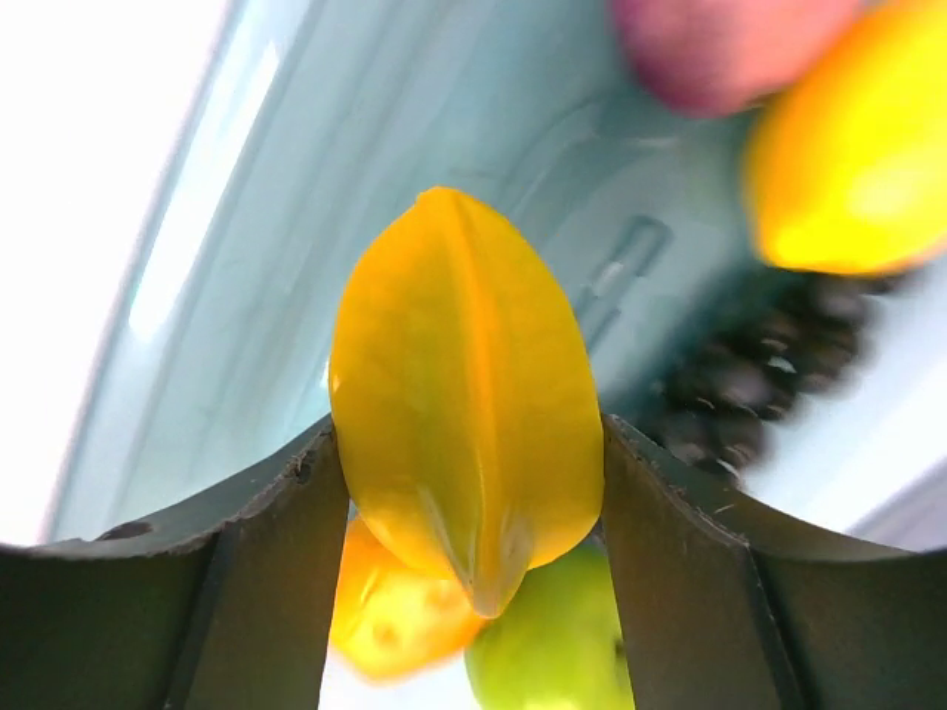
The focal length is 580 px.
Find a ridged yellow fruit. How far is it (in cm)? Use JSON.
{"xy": [465, 385], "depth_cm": 11.0}
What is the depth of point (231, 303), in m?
0.215
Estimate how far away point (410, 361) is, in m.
0.117
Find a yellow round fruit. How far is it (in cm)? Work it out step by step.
Location: (851, 164)
Edge pixels: (846, 31), (846, 274)
Apparent span = 274 - 31 = 243 px
Physical span ≈ 6.8 cm
Depth = focal length × physical span / apparent span = 580 × 6.8 / 243 = 16.2 cm
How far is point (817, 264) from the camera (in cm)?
17.7
